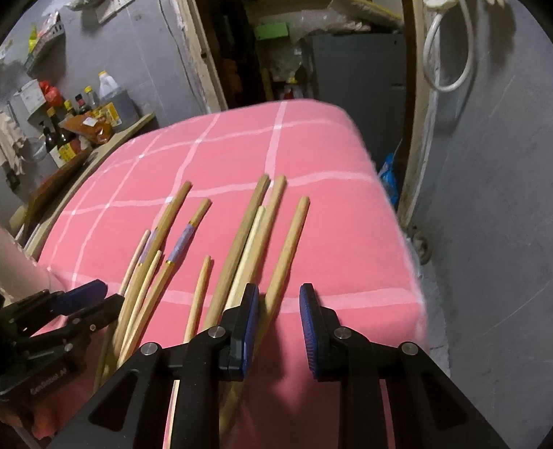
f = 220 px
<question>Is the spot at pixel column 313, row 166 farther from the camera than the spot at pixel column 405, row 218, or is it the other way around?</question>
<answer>the spot at pixel column 405, row 218</answer>
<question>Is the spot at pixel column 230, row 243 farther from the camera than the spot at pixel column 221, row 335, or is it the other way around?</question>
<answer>the spot at pixel column 230, row 243</answer>
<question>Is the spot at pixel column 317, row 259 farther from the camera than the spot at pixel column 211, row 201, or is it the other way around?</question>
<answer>the spot at pixel column 211, row 201</answer>
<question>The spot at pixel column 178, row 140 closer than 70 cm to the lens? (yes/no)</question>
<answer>yes</answer>
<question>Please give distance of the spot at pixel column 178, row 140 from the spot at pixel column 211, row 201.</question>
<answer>~17.0 cm</answer>
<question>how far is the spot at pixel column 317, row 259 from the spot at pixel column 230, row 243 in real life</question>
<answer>~6.3 cm</answer>
